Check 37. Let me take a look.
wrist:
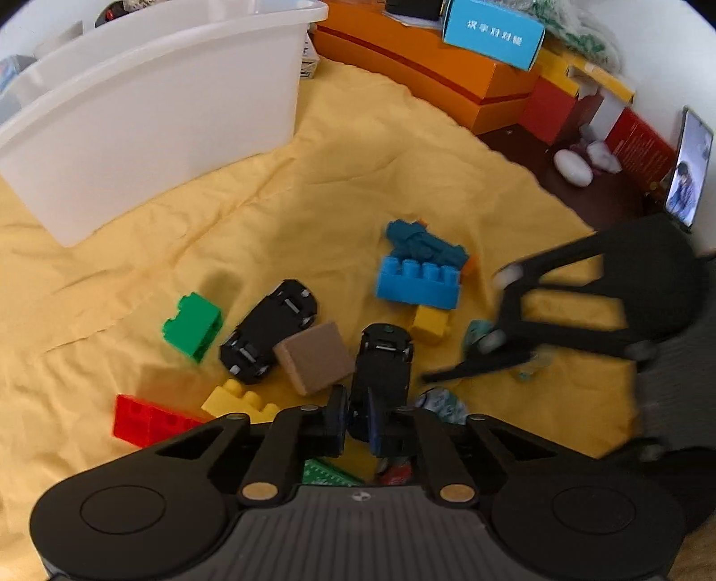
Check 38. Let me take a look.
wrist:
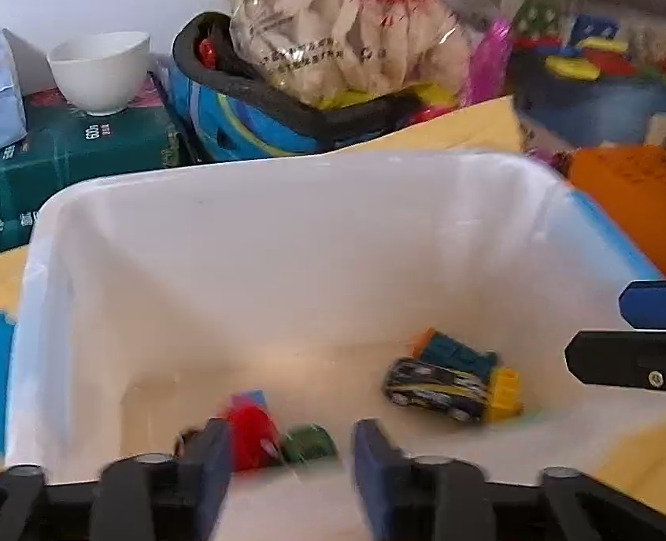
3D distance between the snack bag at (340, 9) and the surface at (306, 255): 11.0 in
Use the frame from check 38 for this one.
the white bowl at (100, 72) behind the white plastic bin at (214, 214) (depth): 6.3 in
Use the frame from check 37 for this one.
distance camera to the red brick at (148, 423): 5.6 in
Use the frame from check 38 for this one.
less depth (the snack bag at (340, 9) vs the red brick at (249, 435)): the red brick
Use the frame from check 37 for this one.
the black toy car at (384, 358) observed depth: 6.8 in
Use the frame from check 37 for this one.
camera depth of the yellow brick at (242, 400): 6.1 in
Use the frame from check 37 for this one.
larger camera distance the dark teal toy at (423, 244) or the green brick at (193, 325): the dark teal toy
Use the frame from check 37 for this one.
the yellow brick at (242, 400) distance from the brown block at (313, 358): 1.7 in
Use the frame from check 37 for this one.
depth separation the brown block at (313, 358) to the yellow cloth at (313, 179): 3.5 in
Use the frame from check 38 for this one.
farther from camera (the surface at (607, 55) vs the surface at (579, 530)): the surface at (607, 55)
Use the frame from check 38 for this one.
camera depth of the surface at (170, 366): 13.7 in
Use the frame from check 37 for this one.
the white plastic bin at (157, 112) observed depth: 6.5 in
